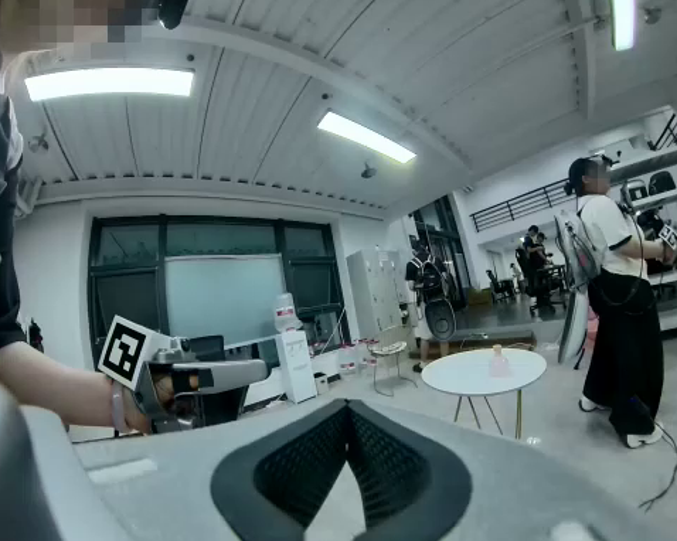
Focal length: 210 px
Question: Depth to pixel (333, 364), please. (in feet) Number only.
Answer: 9.8

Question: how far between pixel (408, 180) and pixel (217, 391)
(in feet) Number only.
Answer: 12.5

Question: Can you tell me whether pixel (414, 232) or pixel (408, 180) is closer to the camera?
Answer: pixel (408, 180)

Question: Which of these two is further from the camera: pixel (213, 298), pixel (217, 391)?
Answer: pixel (213, 298)

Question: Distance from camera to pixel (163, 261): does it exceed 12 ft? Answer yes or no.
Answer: no

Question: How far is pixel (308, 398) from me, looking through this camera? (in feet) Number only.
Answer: 7.6

